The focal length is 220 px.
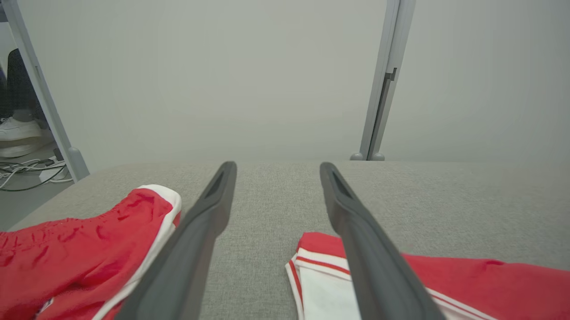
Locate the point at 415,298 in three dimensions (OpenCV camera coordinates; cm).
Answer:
(3.2, 3.5, 5.2)

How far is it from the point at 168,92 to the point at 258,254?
0.592 m

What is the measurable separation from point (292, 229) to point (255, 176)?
0.131m

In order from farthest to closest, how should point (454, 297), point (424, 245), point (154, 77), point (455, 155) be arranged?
point (455, 155), point (154, 77), point (424, 245), point (454, 297)

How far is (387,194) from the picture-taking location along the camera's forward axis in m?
0.304

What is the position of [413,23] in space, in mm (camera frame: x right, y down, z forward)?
(327, -332, 540)

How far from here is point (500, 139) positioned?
675 mm

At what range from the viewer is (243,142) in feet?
2.306

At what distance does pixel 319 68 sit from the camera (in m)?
0.594

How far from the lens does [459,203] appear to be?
0.287m

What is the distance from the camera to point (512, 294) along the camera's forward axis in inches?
6.13

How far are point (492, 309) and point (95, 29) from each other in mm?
897

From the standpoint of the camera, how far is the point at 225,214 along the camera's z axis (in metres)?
0.082

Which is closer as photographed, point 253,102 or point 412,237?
point 412,237

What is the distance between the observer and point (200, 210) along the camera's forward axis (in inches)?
2.93

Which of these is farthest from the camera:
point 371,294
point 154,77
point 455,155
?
point 455,155

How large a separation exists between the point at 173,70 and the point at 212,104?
0.138 metres

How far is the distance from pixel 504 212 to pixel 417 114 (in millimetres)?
441

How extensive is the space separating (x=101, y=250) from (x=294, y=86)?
0.546m

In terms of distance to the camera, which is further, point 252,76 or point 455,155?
point 455,155

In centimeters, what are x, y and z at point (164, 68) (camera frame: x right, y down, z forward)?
(-33.4, -24.1, 60.3)

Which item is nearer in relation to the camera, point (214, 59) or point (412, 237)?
point (412, 237)

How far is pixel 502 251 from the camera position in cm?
21.5
